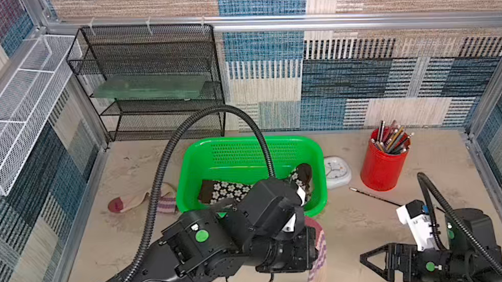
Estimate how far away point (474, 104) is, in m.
1.200
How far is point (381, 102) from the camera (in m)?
1.194
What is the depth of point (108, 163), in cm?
117.1
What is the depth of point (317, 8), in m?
0.952
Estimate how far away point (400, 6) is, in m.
0.952
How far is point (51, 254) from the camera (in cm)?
97.7
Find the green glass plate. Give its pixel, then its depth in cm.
(108, 86), 102.8 cm
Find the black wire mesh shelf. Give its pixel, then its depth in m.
(145, 82), 1.081 m
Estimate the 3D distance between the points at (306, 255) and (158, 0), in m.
0.716
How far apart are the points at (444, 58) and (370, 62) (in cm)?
20.5
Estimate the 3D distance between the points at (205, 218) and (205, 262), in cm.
5.7
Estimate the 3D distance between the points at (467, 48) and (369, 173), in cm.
43.0
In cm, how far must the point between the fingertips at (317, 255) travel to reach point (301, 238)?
10.6
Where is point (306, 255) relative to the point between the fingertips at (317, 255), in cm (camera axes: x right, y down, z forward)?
-2.8, -2.2, -10.2
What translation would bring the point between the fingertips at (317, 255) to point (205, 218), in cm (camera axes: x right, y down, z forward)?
-15.7, -8.9, -19.7
